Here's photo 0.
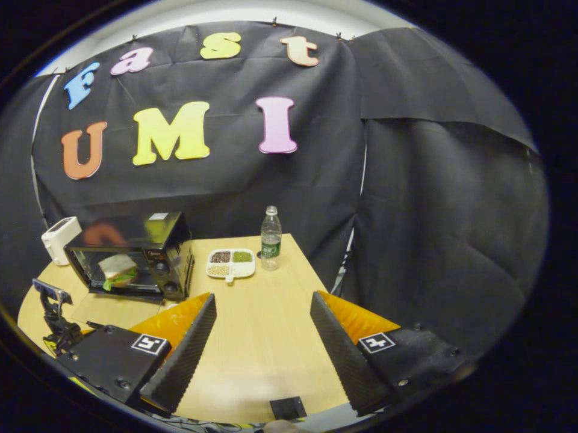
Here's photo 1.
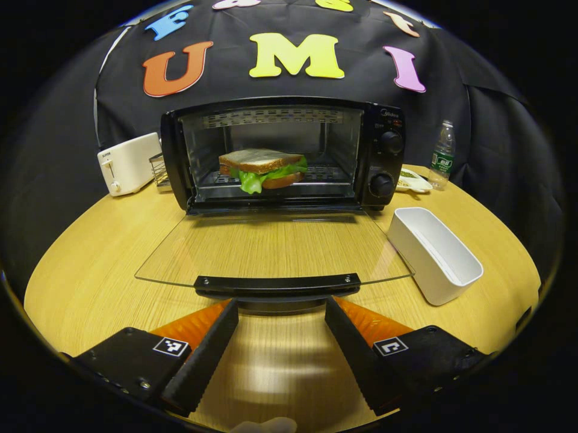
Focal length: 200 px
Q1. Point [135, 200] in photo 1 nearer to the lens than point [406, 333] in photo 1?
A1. no

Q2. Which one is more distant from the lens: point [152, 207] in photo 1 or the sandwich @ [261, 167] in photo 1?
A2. point [152, 207] in photo 1

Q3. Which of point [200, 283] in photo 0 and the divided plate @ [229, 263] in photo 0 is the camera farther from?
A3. divided plate @ [229, 263] in photo 0

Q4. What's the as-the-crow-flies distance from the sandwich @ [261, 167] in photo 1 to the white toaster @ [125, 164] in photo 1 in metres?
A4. 0.406

